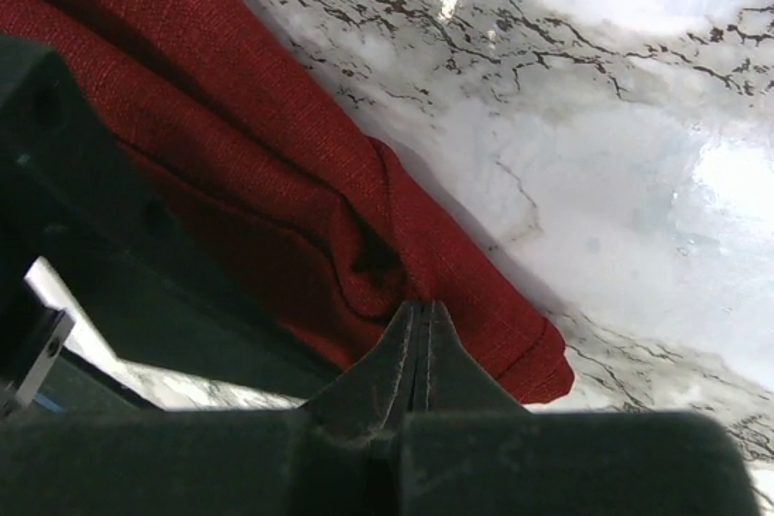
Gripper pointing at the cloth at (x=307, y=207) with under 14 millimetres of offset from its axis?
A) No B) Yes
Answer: A
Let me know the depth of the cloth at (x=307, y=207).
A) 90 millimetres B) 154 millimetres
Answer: B
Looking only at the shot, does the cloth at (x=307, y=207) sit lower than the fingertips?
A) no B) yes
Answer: A
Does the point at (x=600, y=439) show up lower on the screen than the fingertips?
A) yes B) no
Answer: A
